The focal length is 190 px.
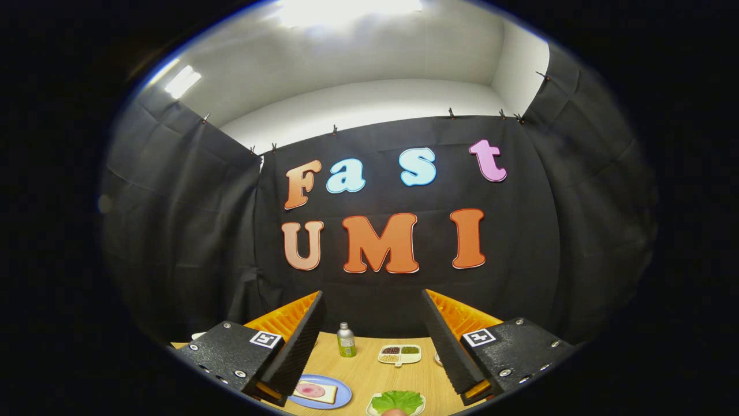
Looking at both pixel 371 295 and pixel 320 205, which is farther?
pixel 320 205

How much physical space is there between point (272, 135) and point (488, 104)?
334.9cm

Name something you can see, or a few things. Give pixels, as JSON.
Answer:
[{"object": "table", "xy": [369, 370]}]

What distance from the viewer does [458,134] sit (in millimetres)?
1015

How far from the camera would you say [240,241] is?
1080mm

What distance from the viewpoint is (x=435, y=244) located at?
85.1 cm

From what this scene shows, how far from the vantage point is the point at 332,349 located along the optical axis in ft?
1.97

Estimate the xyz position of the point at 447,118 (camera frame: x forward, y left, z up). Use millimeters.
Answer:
(1107, -516, 784)

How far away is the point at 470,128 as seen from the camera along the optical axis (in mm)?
1017

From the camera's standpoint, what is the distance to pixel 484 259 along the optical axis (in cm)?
77.1

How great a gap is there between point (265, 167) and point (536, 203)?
198.4 centimetres

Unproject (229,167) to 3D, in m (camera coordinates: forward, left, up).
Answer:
(1.123, 1.143, 0.435)

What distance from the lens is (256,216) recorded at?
1250mm

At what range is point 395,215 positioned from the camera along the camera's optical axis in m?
0.92

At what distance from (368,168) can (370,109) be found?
68.80 inches

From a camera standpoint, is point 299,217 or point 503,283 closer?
point 503,283

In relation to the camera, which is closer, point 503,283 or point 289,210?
point 503,283

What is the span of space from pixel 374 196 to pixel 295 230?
553 mm
